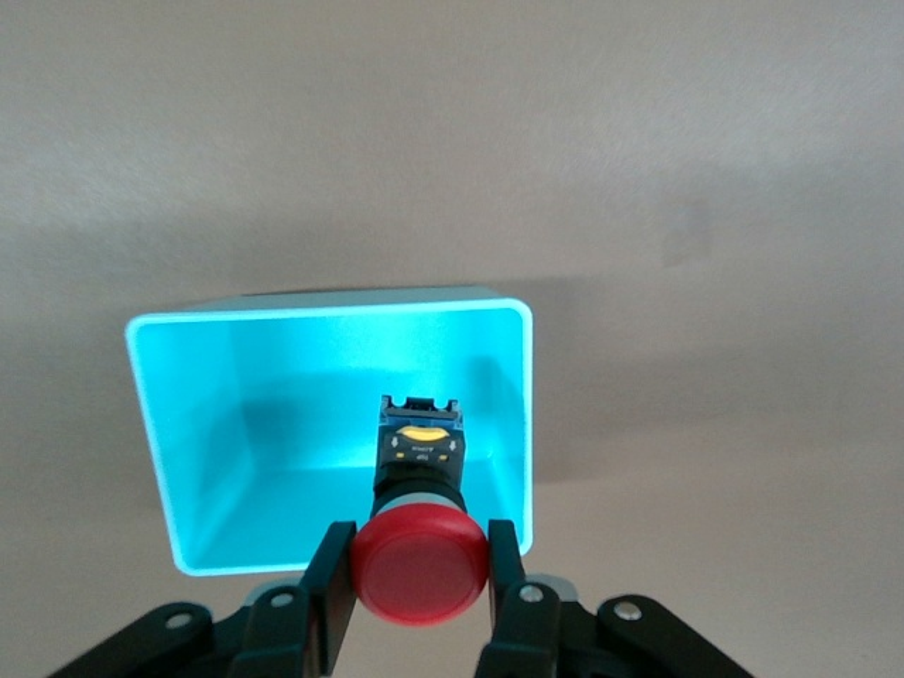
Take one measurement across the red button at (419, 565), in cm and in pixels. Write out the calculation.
Physical size ≈ 3.4 cm
Edge pixels: (419, 503), (419, 625)
Size in pixels = 625 - 503 = 122 px
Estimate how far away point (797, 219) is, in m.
0.259
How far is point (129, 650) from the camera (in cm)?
9.8
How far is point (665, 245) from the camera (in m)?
0.260
